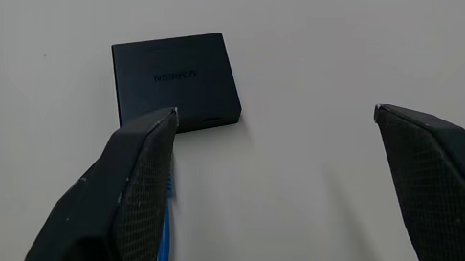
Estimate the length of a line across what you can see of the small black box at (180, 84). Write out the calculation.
Real size ~ 5.2 cm
Edges: (117, 92), (233, 78)
Size in the image = sqrt((233 - 117)**2 + (92 - 78)**2) = 117 px
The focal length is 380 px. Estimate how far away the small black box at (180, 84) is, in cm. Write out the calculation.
Distance from the camera = focal length * real size / size in the image = 380 * 5.2 / 117 = 16.9 cm
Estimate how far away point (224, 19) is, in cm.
22.4
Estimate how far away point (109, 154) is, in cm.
7.1
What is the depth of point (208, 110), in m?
0.167
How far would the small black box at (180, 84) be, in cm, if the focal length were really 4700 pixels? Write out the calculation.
Distance from the camera = focal length * real size / size in the image = 4700 * 5.2 / 117 = 208.9 cm
